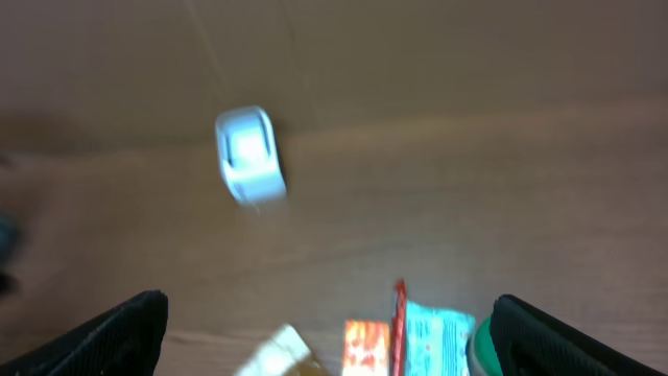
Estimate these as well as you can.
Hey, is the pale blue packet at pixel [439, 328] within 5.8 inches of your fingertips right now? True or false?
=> False
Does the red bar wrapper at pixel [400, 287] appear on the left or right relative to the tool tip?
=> right
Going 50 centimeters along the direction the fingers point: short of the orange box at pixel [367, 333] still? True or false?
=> False
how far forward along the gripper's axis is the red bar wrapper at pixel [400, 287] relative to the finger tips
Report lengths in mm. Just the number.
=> 255
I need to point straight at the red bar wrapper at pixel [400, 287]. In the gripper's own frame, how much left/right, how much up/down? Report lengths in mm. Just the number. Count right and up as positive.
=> [83, -214]
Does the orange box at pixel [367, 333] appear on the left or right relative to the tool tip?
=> right
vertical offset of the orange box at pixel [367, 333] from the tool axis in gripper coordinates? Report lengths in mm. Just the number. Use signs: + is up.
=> -243
